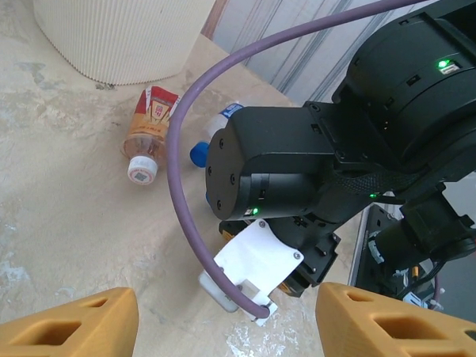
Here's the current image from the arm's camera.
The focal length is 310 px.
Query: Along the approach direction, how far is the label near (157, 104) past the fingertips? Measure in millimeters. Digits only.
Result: 307
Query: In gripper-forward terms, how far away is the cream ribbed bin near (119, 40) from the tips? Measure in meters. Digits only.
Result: 0.356
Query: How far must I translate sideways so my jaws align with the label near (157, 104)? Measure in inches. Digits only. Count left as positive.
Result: 3.2
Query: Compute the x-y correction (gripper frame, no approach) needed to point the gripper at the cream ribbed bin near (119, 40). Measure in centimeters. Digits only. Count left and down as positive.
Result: 13.2, -6.7
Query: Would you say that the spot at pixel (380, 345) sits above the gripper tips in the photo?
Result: no
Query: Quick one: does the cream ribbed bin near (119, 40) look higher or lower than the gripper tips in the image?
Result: higher
